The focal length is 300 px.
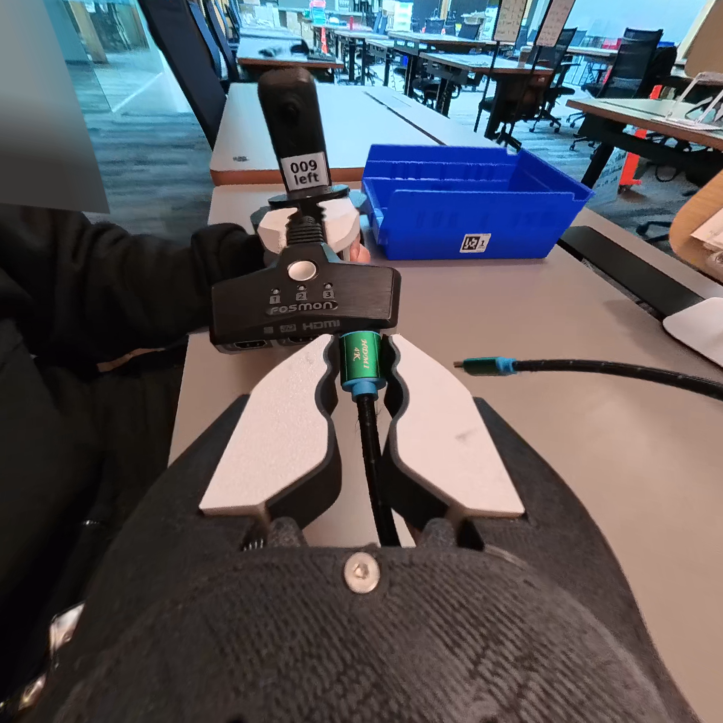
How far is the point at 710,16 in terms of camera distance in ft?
4.003

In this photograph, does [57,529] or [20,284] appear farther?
[20,284]

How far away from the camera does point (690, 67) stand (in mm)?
1312

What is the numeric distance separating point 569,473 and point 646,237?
9.611 feet

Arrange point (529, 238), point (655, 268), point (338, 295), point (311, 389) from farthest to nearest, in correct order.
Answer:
point (655, 268)
point (529, 238)
point (338, 295)
point (311, 389)

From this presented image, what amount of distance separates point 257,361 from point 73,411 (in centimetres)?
17.3

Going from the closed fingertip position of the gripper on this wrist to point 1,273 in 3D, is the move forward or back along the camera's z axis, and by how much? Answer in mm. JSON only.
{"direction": "forward", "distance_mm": 112}

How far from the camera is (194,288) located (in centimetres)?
32.5

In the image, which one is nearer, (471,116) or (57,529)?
(57,529)

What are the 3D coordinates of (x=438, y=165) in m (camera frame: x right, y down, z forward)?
(0.137, -0.349, 0.540)

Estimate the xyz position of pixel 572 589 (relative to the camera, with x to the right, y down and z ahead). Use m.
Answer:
(0.036, 0.039, 0.051)

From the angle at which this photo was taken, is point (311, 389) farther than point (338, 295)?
No

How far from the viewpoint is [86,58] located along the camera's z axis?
3621mm

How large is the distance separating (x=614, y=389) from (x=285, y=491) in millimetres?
375

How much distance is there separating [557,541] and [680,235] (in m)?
0.457

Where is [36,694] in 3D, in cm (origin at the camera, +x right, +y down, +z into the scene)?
(-20.4, 20.9, 19.0)

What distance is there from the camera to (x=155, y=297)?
1.047 ft

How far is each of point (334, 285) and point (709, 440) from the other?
1.243 feet

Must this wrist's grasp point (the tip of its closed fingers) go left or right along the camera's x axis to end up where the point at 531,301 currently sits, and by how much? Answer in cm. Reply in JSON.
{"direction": "right", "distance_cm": 23.1}

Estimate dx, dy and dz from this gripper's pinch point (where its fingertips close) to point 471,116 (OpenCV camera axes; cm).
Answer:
(150.6, -333.6, 400.2)

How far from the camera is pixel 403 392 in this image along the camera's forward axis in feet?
0.313

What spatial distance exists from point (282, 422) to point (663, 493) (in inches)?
12.79

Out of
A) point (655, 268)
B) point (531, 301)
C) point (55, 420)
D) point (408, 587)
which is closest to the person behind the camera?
point (408, 587)

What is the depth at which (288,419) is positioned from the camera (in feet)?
0.278

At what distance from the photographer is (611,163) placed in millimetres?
2087

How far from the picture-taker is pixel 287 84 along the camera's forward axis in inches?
8.81

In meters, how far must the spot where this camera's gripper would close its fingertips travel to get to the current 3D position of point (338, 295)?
0.026
